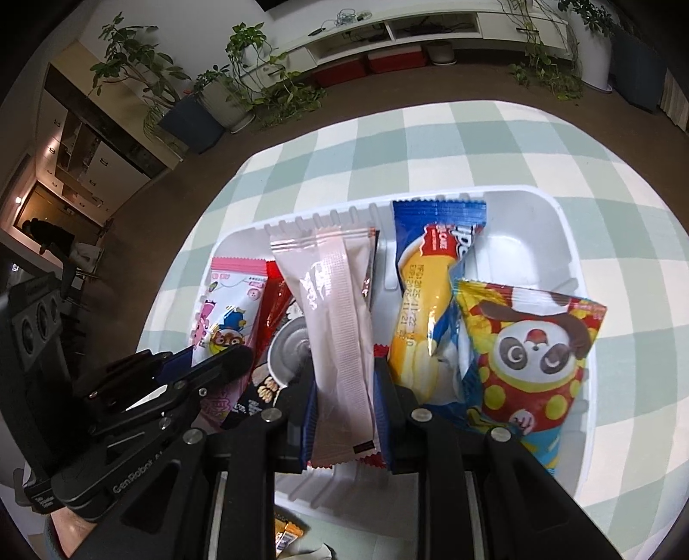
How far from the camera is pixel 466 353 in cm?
10.3

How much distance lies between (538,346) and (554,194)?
13.4cm

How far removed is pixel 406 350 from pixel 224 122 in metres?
2.200

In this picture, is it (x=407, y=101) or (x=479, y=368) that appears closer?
(x=479, y=368)

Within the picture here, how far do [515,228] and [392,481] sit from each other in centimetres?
16.9

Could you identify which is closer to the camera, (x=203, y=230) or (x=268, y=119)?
(x=203, y=230)

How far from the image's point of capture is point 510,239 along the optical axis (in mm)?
144

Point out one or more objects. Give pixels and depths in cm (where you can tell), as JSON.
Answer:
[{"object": "panda packet", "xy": [530, 353], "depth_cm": 8.4}, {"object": "pale pink stick packet", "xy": [336, 302], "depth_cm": 10.8}, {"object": "orange packet", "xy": [287, 534]}]

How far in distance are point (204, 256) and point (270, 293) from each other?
161mm

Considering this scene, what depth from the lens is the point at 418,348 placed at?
11.0 centimetres

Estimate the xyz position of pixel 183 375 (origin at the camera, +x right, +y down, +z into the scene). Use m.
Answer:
(-0.081, 0.038, 0.110)

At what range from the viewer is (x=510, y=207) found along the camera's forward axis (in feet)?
0.440

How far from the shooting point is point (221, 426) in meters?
0.128

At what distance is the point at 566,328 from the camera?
0.080m

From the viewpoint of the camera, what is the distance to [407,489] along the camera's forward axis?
11.4 centimetres

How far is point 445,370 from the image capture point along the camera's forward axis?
104 millimetres

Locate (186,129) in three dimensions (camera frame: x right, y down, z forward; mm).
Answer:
(-1282, -1366, 1520)

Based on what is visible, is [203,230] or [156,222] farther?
[156,222]
